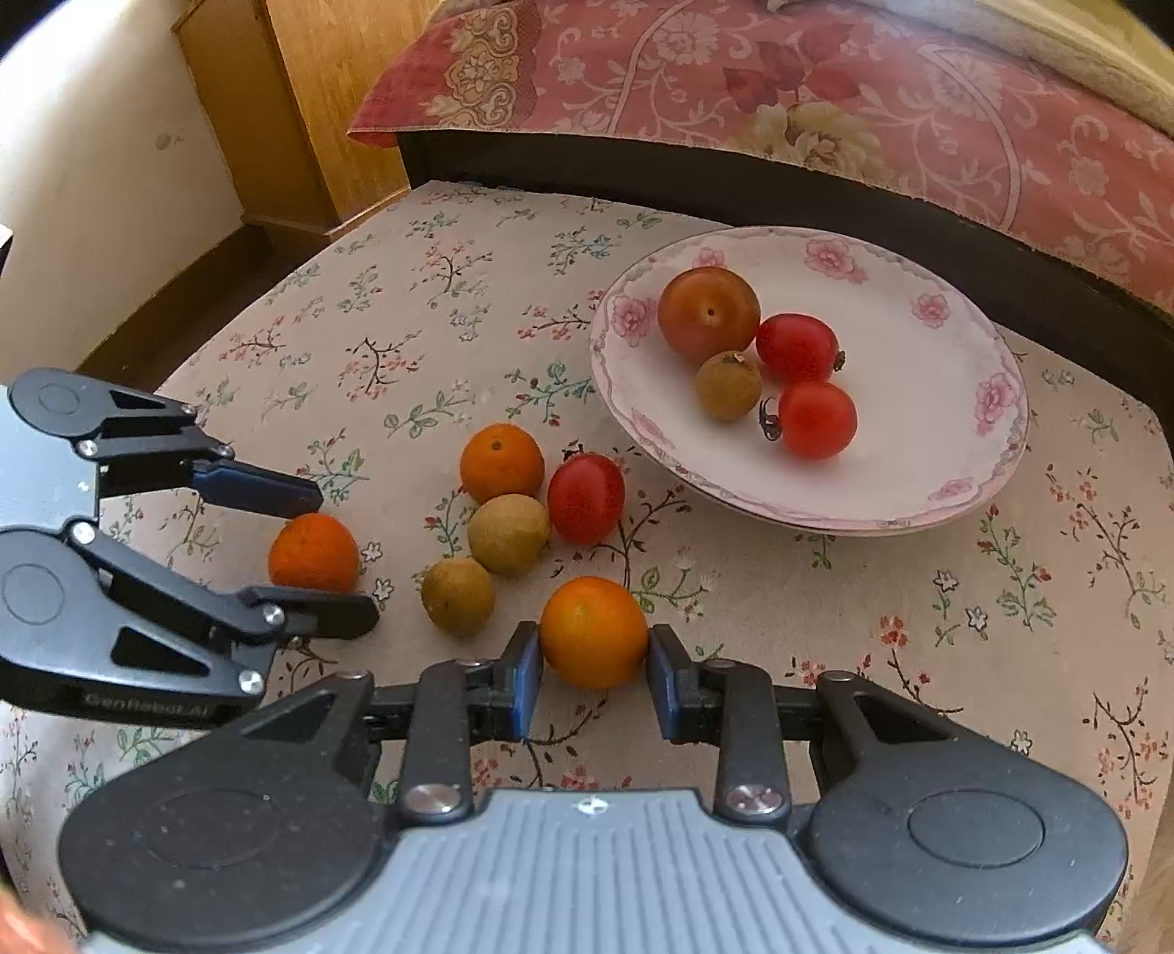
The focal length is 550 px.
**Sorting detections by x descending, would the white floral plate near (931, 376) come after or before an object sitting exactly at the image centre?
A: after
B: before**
B

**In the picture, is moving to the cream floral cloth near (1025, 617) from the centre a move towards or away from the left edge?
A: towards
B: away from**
B

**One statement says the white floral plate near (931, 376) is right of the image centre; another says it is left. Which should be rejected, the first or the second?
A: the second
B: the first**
A

